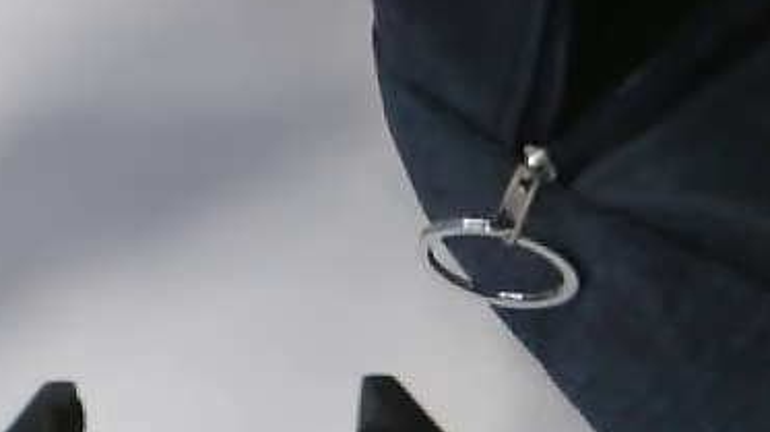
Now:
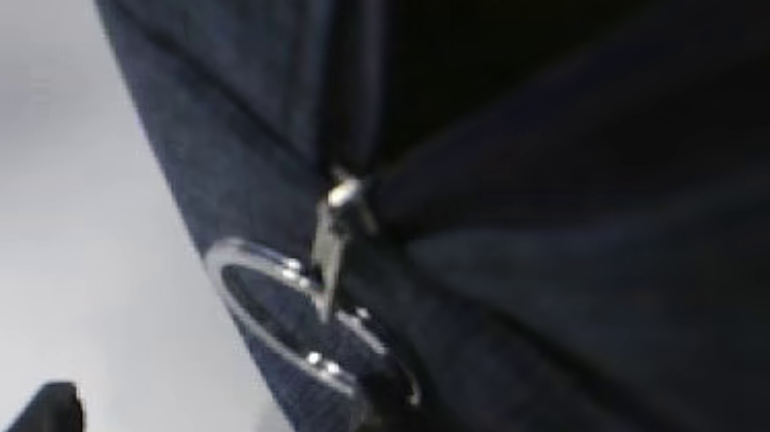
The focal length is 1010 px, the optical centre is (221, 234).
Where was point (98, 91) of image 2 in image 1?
[358, 93]
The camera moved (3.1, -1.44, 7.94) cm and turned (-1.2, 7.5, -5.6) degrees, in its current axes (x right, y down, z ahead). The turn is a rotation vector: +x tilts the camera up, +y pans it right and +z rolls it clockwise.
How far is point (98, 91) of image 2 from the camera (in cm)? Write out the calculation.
In image 1: (358, 93)
Lens distortion: small
With the camera's turn undone = (358, 93) rotated by (1.2, -7.5, 5.6) degrees = (239, 80)
Shift in x = 239 - 98 = 141 px
Pixels from centre = 239 - 221 = 18 px
Depth = (focal length * move right - pixels from centre * move ahead) / shift = (1010 * 3.1 - 18 * 7.94) / 141 = (3131 - 142.92) / 141 = 2988.08 / 141 = 21.2 cm
